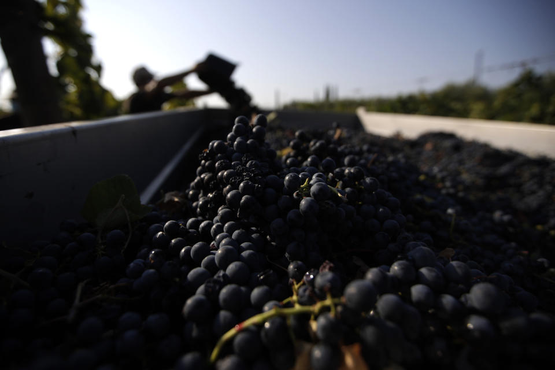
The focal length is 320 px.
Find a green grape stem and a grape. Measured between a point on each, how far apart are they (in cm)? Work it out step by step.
Green grape stem: pixel (269, 316), depth ≈ 12.7 cm
Grape: pixel (487, 298), depth ≈ 12.8 cm
Difference across the image ≈ 8.8 cm
Depth difference = 12.8 - 12.7 = 0.1 cm
Distance = √(difference across the image² + depth difference²) = √(8.8² + 0.1²) = 8.8 cm
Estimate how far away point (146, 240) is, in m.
0.19
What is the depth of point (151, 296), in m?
0.15
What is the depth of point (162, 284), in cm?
15.6
